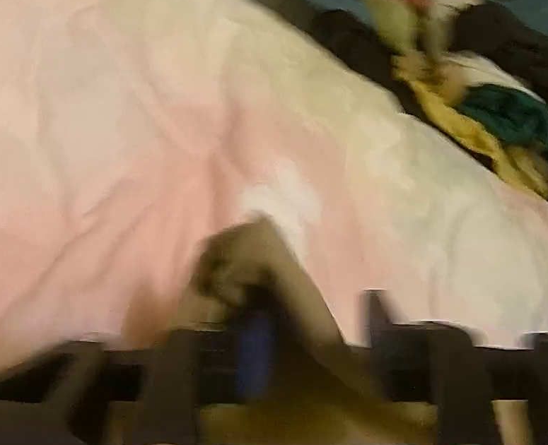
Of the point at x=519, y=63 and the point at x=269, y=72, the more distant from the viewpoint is the point at x=519, y=63.
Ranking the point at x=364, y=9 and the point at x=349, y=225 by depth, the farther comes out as the point at x=364, y=9.
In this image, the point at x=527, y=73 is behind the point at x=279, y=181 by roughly 696 millimeters.
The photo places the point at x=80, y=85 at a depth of 295 millimeters.
